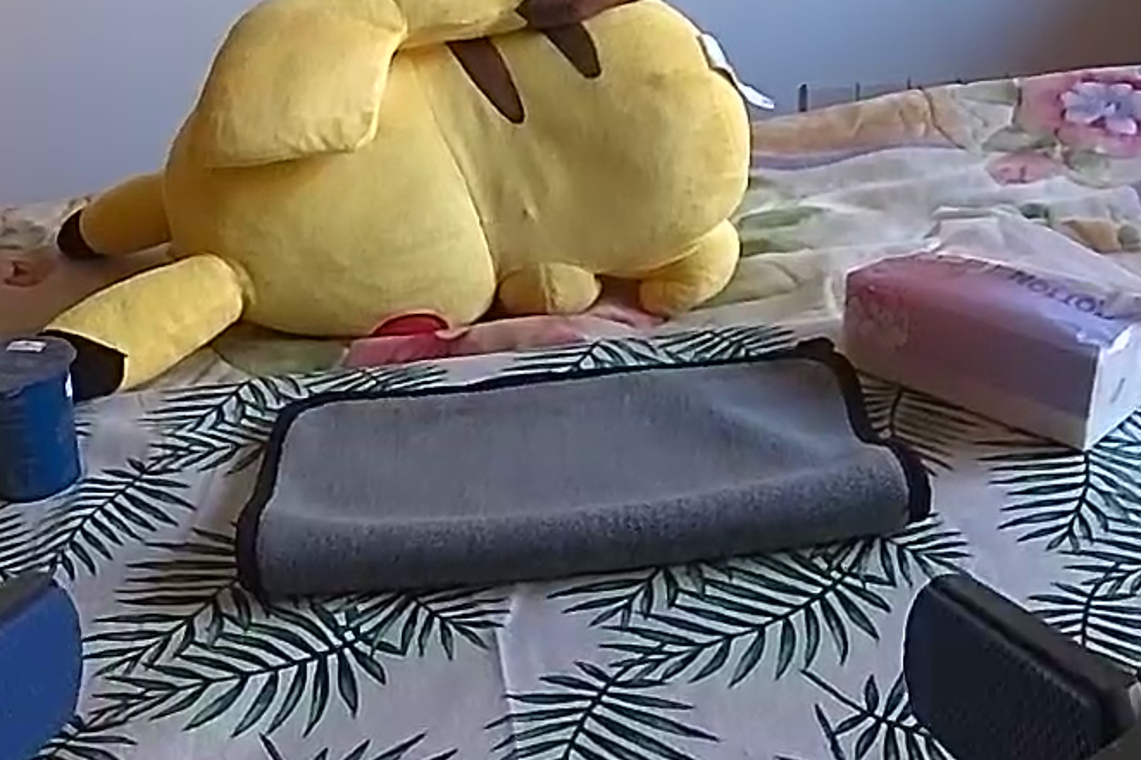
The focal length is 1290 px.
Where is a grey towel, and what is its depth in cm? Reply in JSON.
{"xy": [533, 478], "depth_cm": 57.0}
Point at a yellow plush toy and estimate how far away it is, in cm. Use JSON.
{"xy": [380, 150], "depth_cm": 77.2}
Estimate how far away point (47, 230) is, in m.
1.016
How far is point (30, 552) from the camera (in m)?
0.549
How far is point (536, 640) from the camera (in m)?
0.474
